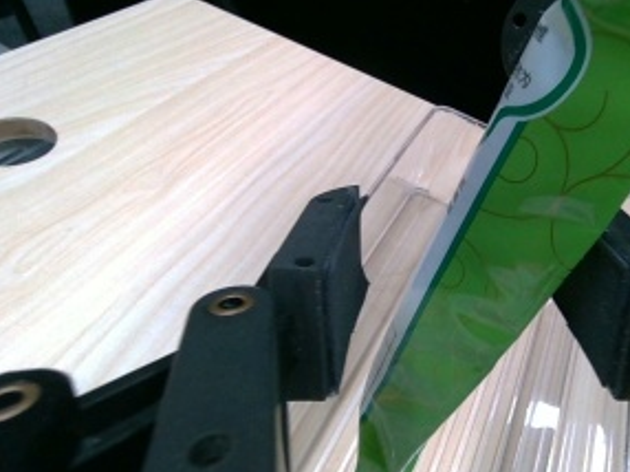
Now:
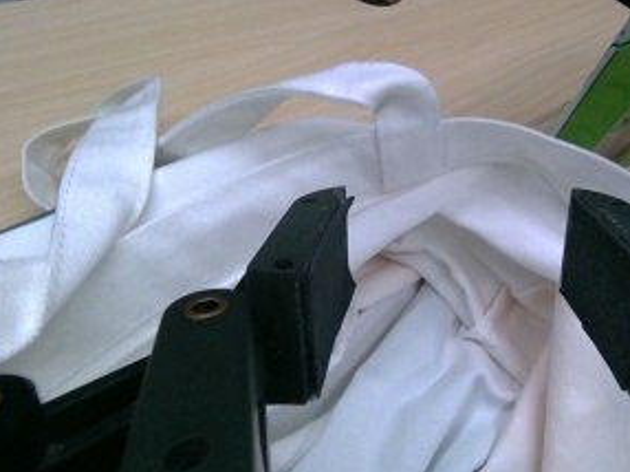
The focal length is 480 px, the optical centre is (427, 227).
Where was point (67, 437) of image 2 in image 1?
on the gripper
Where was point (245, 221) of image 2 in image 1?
out of view
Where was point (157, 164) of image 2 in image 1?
out of view
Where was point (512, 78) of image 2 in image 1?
[227, 219]
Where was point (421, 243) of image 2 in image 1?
out of view
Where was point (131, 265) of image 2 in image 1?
out of view
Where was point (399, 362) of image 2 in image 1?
out of view
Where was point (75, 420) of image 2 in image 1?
on the gripper
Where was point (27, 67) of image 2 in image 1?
out of view
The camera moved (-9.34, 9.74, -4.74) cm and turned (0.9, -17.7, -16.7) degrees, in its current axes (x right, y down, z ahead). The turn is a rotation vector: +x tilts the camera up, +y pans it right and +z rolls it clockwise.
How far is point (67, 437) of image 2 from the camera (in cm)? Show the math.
Same point in image 1: it moves with the camera, so can't triangulate
Depth ≈ 6.6 cm
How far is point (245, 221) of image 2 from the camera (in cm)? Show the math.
Same point in image 1: out of view, so can't triangulate
Depth ≈ 15.9 cm
